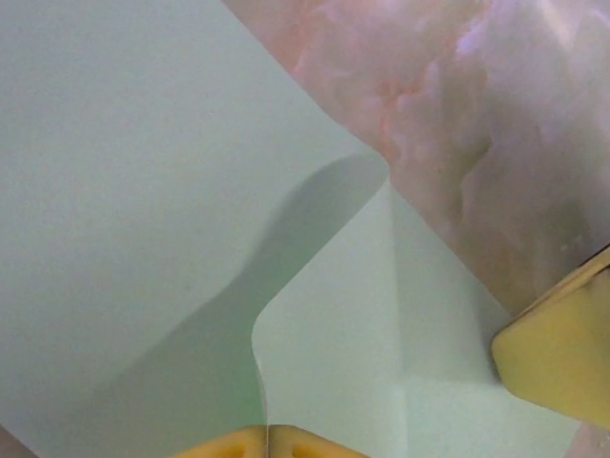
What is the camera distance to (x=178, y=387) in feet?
0.34

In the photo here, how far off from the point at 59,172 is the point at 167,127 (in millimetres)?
25

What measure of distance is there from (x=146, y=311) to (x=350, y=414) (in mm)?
51

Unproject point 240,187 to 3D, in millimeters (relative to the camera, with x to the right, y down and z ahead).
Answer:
(-15, -9, 120)

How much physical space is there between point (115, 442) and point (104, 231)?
0.137 feet

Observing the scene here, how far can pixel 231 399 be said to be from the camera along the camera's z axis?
10.7 centimetres

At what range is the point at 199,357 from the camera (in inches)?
4.20

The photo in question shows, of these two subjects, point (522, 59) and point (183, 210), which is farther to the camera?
point (522, 59)

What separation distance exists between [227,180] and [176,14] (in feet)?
0.14

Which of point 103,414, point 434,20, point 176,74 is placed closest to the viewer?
point 103,414

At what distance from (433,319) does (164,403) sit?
69mm

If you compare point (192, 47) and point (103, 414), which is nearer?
point (103, 414)

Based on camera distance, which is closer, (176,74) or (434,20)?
(176,74)

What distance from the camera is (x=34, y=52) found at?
107 mm

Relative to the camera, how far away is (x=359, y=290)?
4.98 inches

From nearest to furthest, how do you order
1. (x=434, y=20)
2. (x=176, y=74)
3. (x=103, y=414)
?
(x=103, y=414)
(x=176, y=74)
(x=434, y=20)

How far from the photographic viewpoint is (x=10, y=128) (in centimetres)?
10.1

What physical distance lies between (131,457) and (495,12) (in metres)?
0.16

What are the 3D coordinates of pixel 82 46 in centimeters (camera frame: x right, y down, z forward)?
(-4.8, -4.0, 11.1)

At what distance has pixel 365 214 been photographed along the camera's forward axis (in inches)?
5.21

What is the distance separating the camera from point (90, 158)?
0.11 meters

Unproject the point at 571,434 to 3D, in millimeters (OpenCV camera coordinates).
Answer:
(72, 56, 144)

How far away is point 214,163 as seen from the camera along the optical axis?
11.8 cm
